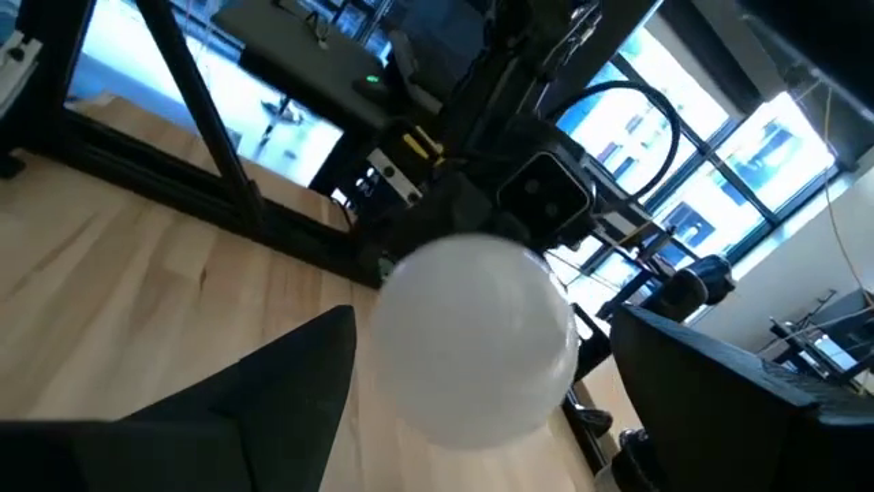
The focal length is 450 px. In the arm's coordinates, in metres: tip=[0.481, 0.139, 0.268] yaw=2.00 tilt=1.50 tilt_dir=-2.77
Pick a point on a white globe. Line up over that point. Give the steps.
White globe: at (475, 335)
Where the gripper would land: (487, 323)
Offset right in the picture: about -0.003 m
Offset up in the picture: about -0.003 m
Picture right, in the arm's axes = (cos(yaw), sin(yaw)) = (cos(2.00), sin(2.00)) = (-0.416, 0.909)
Picture up, in the arm's axes = (-sin(yaw), cos(yaw)) = (-0.909, -0.416)
Move = offset right * picture right + offset up * picture up = -0.003 * (-0.416, 0.909) + (-0.003) * (-0.909, -0.416) = (0.004, -0.001) m
Target = tip + move = (0.481, 0.139) + (0.004, -0.001) = (0.485, 0.138) m
Length of the move = sqrt(0.004^2 + (-0.001)^2) = 0.004 m
Lined up to begin with (within 0.02 m)? 0.004 < 0.02, so yes
